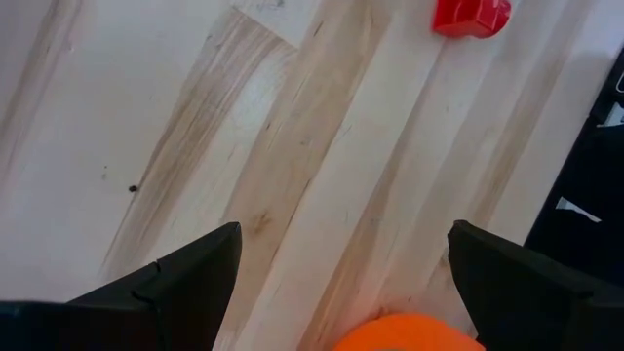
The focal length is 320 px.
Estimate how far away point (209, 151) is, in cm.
16.6
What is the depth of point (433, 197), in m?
0.236
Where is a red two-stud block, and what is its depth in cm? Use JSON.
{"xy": [466, 18], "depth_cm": 18.2}
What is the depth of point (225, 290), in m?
0.093
